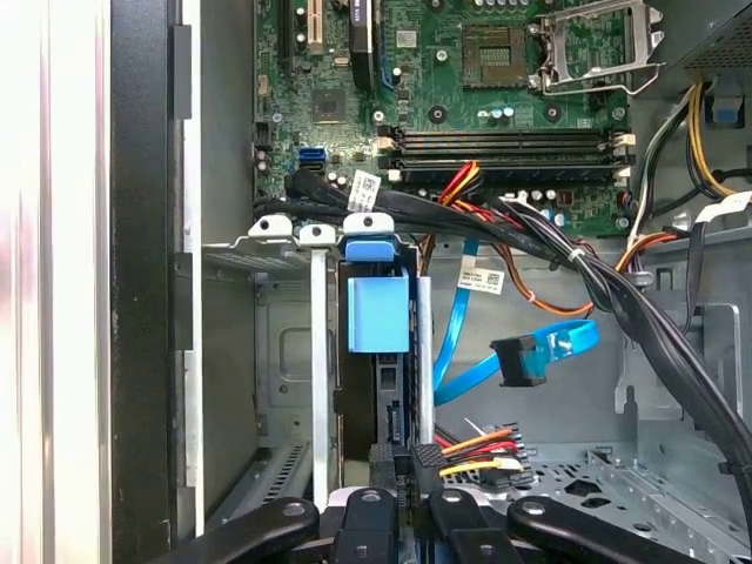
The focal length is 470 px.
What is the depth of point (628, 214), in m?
0.299
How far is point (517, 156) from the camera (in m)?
0.302
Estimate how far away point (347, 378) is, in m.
0.167
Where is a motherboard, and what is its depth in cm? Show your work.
Location: (397, 91)
Edges: (256, 118), (629, 118)
Span in the image = 629 - 256 = 373 px
Physical span ≈ 24.6 cm
Depth = focal length × physical span / span in the image = 470 × 24.6 / 373 = 31.0 cm
